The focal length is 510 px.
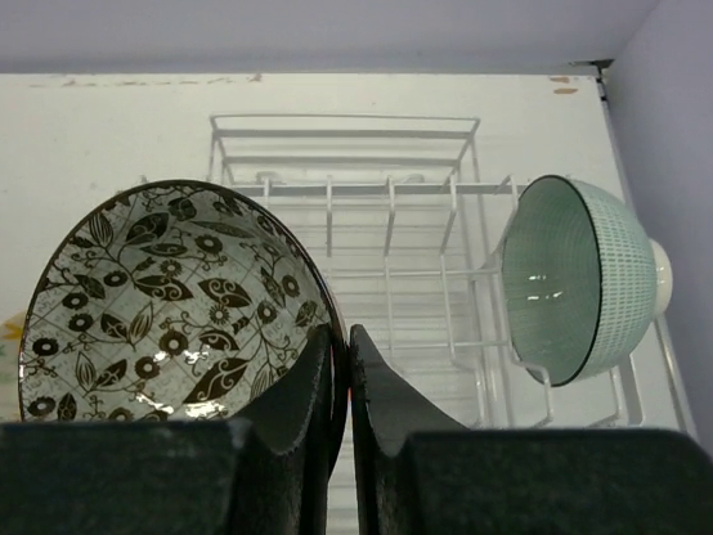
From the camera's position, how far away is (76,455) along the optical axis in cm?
3.2

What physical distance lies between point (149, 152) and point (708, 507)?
64.8 cm

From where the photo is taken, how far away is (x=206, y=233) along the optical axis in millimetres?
183

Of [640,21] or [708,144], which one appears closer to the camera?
[708,144]

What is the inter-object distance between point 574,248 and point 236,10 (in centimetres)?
48.7

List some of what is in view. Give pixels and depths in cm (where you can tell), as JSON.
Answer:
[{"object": "black-and-white leaf-patterned bowl", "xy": [169, 297], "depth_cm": 19.0}, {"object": "white wire dish rack", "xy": [364, 194]}, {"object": "pale teal bowl", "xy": [577, 277], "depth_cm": 28.7}]

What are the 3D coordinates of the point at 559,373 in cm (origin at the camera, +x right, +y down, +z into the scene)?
(10.4, 5.5, 26.1)

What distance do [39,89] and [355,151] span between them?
0.41 m

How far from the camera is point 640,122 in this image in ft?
2.14

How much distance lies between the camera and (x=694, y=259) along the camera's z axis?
56.3cm

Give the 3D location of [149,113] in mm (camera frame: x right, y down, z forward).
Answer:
(-256, -191, 618)

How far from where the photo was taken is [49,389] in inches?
6.60

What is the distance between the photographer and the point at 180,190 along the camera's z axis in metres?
0.17

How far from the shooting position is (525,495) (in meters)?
0.03

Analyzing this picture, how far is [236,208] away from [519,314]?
205 millimetres

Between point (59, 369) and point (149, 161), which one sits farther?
point (149, 161)

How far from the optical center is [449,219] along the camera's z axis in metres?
0.59

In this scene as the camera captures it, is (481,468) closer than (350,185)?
Yes
